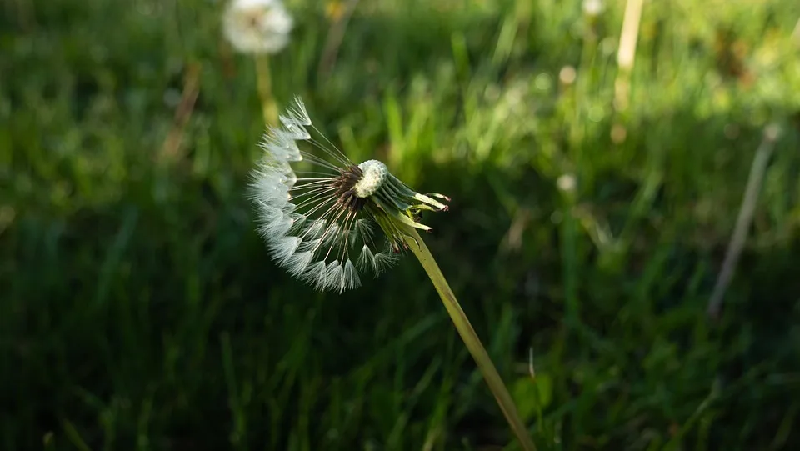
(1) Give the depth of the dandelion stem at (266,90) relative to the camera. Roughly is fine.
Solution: around 61 cm
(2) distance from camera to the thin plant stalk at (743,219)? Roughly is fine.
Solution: around 50 cm
